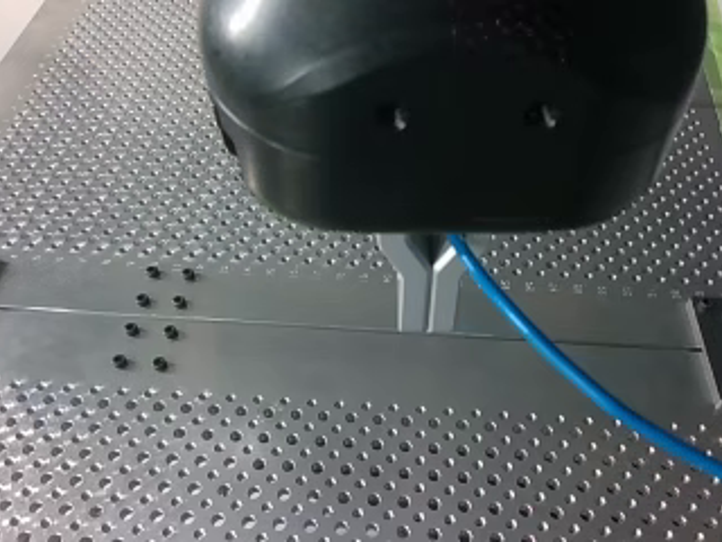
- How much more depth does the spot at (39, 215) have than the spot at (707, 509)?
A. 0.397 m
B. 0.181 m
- B. 0.181 m
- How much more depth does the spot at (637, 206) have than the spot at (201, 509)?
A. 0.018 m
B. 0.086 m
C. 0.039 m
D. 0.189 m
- D. 0.189 m
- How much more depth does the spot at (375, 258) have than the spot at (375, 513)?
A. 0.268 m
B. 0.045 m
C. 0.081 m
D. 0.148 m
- D. 0.148 m
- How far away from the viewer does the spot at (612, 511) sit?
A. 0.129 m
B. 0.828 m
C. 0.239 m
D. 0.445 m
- D. 0.445 m
